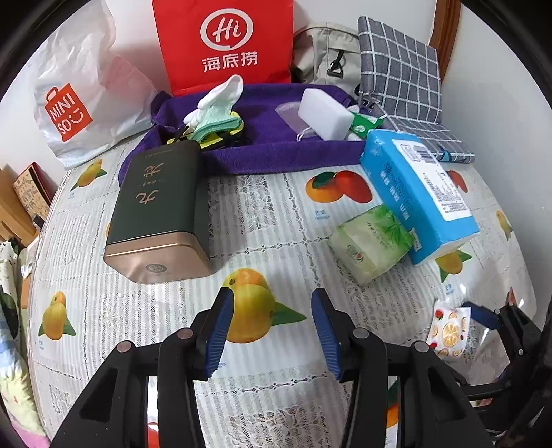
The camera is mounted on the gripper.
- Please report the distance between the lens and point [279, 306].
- It's roughly 170 millimeters from the lens.
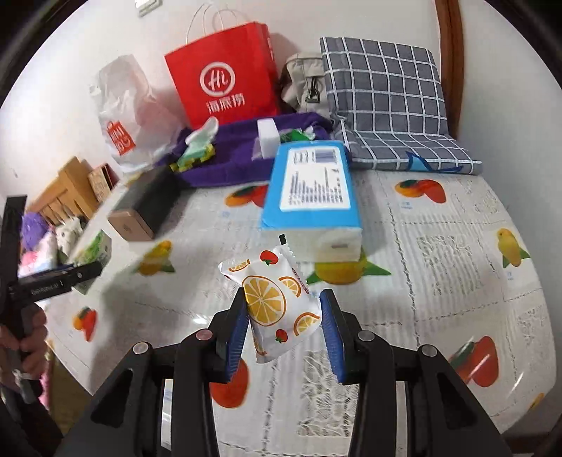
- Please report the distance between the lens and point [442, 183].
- It's roughly 266 millimeters from the lens.
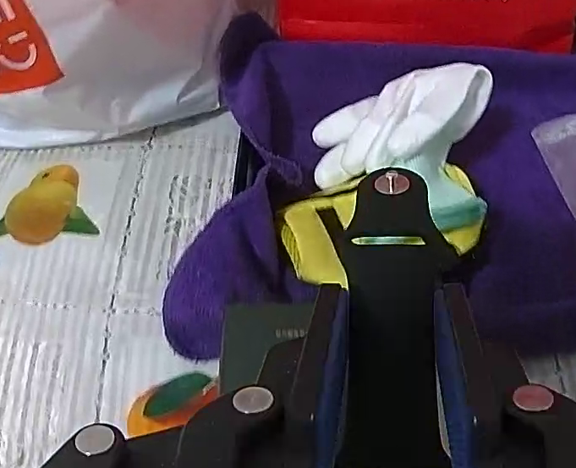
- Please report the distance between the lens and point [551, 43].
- It's roughly 336 millimeters from the lens.
